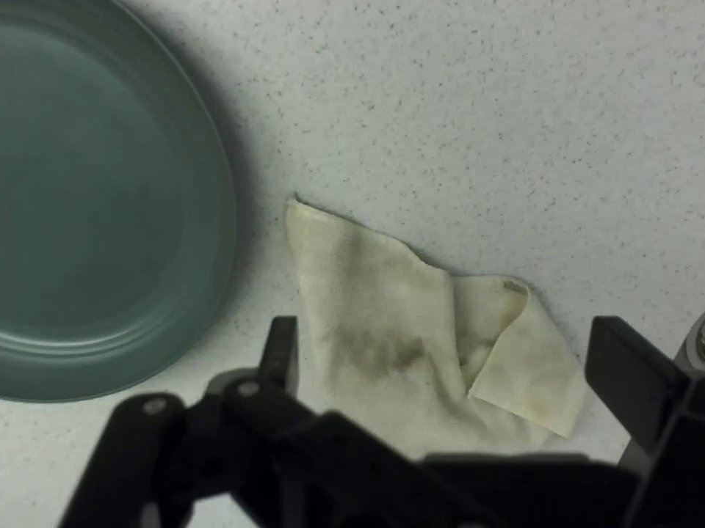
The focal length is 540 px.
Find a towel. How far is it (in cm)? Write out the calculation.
Pixel: (446, 367)
Edge pixels: (307, 312), (580, 409)
Apparent size = sqrt((580 - 307)**2 + (409 - 312)**2) = 290 px
Actual size ~ 19.8 cm
Depth = focal length * actual size / apparent size = 540 * 19.8 / 290 = 36.9 cm
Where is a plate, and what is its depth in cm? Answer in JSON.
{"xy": [51, 213], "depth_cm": 31.0}
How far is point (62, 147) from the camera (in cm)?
29.4
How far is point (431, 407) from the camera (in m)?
0.361
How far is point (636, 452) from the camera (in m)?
0.384
